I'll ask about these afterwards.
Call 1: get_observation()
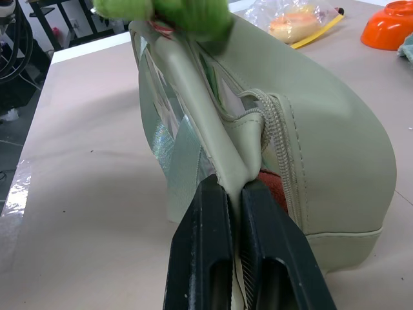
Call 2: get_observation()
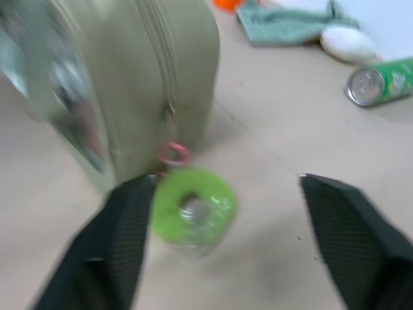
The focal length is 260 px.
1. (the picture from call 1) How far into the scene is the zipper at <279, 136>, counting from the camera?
That's 89 mm.
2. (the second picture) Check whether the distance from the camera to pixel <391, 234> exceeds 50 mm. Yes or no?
yes
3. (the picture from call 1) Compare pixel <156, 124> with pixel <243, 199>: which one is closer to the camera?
That's pixel <243, 199>.
